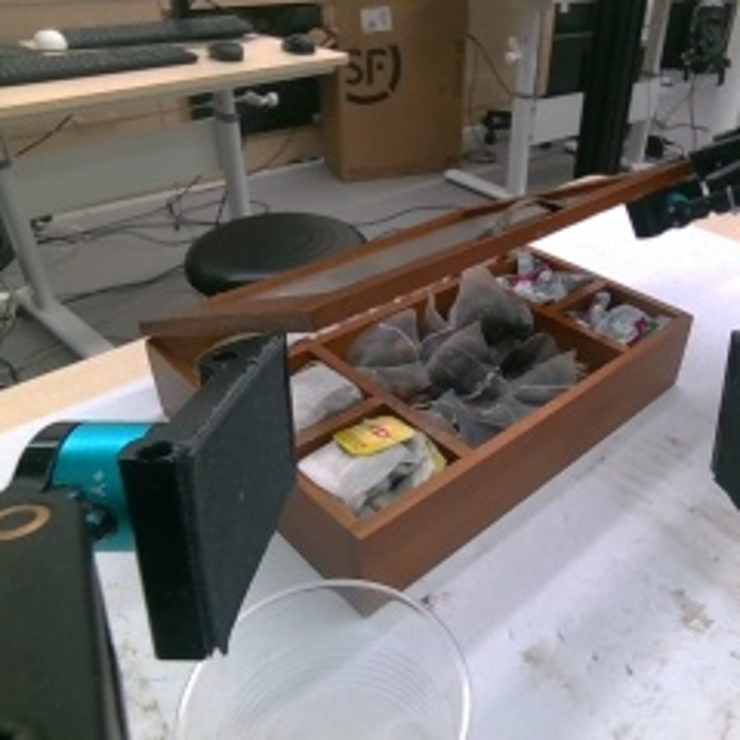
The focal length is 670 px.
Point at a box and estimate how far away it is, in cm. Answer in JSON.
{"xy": [390, 100], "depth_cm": 266.1}
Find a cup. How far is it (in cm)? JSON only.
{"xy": [340, 667], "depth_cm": 20.6}
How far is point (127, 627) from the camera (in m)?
0.278
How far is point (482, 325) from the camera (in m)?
0.399
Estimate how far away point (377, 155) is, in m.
2.765
